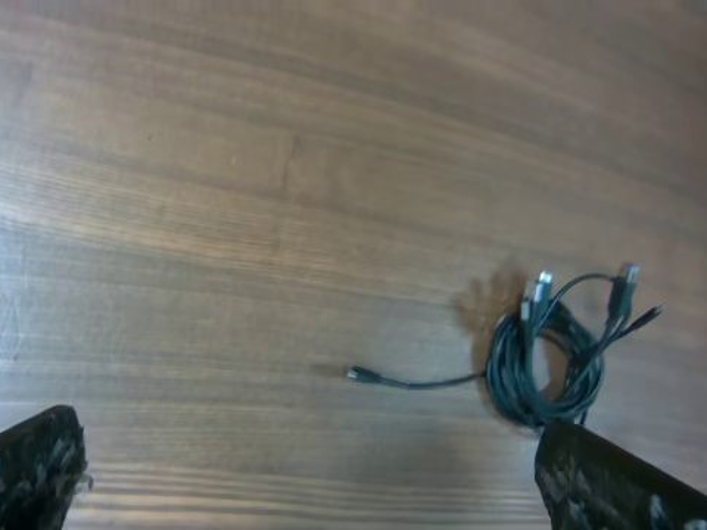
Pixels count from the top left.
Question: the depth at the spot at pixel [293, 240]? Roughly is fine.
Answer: Close to 31 cm.

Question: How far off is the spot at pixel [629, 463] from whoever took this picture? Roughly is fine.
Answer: Maybe 8 cm.

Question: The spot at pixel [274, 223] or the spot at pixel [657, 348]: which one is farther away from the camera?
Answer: The spot at pixel [657, 348] is further away.

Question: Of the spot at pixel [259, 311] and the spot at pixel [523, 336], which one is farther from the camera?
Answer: The spot at pixel [523, 336] is the farther one.

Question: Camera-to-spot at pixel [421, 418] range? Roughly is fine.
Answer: Estimated at 33 cm.

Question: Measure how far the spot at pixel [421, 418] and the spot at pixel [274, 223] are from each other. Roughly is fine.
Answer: Somewhere around 17 cm.

